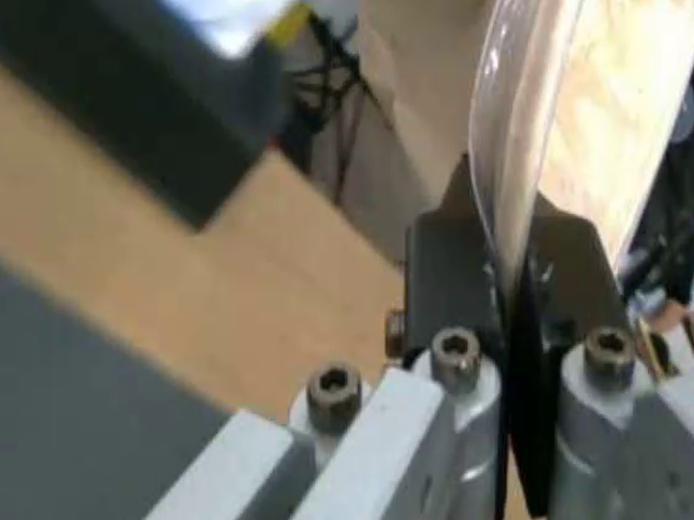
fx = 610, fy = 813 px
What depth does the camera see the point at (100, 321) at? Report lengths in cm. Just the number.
43.4
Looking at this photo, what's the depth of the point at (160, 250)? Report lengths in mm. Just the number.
499
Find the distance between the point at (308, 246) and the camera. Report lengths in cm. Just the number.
64.4
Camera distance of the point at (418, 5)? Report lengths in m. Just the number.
0.157
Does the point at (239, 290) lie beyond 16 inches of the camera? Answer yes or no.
Yes.
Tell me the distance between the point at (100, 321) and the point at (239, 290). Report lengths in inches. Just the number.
5.2
